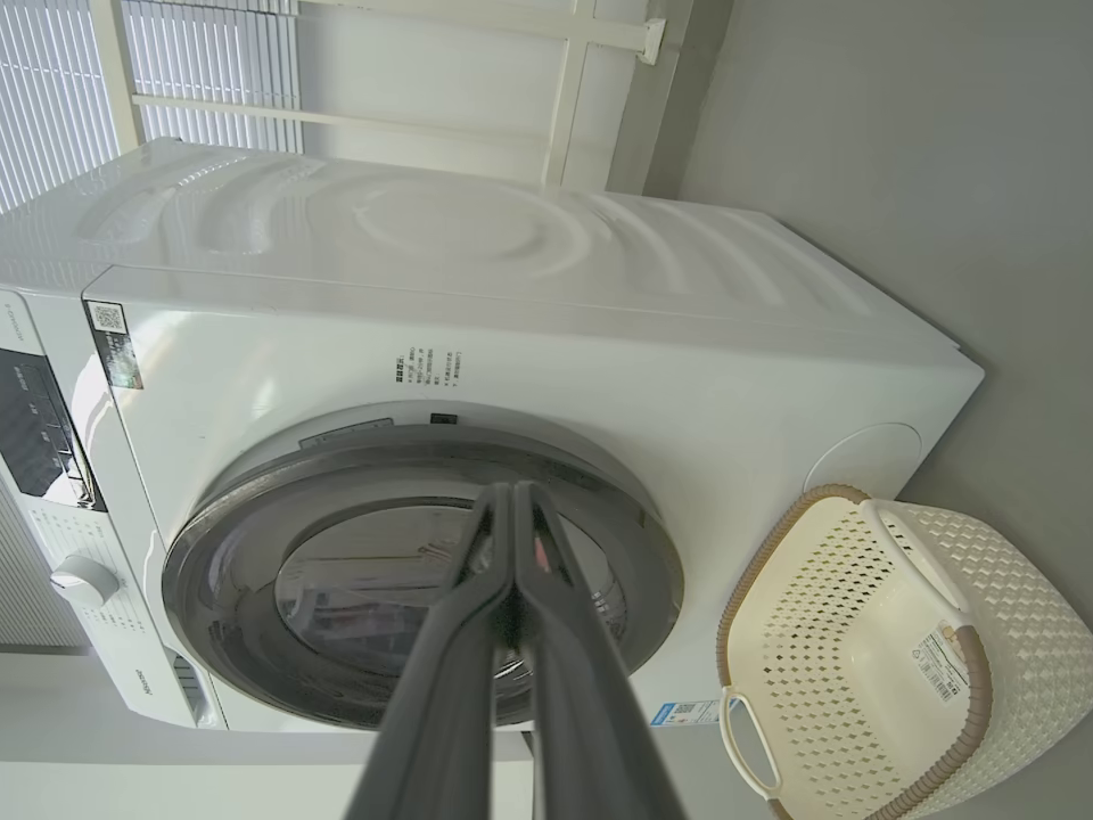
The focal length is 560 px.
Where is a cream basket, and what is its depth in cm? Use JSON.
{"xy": [913, 662], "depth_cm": 53.5}
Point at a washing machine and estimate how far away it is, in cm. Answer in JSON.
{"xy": [276, 343], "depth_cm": 39.5}
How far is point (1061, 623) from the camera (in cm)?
37.1
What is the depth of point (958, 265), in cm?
51.8
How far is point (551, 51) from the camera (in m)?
1.167
